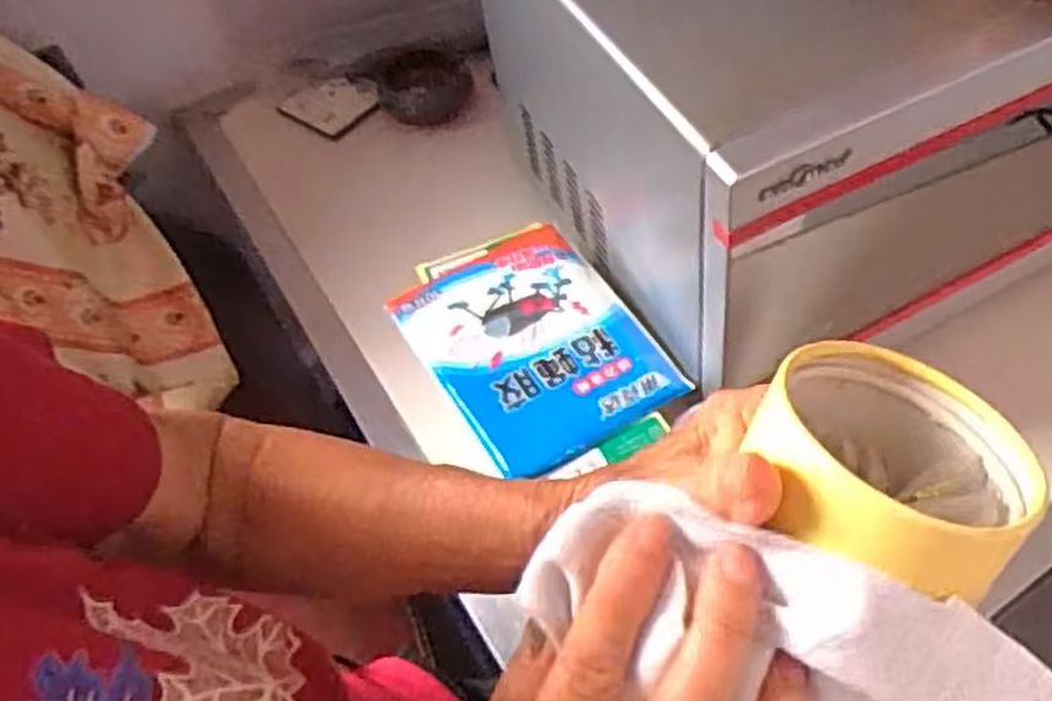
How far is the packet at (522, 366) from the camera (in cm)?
67.9
